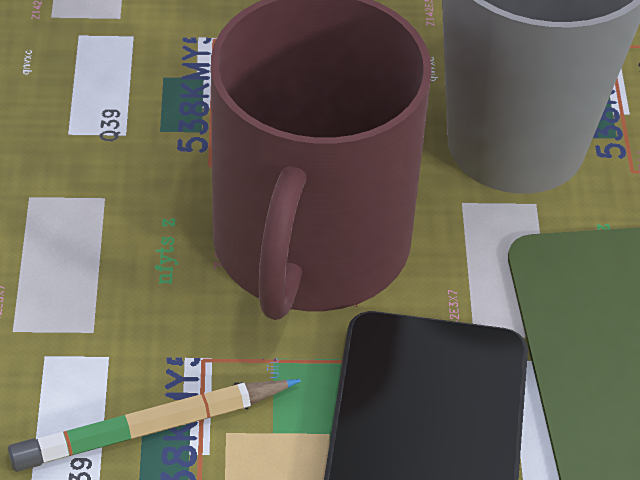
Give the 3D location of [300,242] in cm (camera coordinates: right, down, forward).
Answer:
(-0.8, 0.1, 68.8)

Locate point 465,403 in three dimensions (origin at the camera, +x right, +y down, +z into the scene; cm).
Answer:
(5.6, 6.3, 68.3)

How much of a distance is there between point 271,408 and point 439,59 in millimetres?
212

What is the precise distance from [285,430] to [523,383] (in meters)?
0.095

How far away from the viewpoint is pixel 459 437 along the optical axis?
67.2cm

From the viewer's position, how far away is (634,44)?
830mm

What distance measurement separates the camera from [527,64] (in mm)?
695

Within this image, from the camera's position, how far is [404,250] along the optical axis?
727 mm

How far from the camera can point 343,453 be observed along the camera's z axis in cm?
66.6

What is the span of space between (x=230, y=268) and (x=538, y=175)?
13.9cm

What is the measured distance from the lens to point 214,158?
695 mm

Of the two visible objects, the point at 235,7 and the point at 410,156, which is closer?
the point at 410,156

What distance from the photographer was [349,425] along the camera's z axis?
67.4 cm

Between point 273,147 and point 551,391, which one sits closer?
point 273,147

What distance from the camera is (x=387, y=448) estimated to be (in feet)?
2.191

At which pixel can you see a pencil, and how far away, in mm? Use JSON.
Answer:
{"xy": [141, 423], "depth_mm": 669}

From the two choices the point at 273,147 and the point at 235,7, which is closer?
the point at 273,147

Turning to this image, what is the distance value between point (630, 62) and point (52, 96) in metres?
0.266
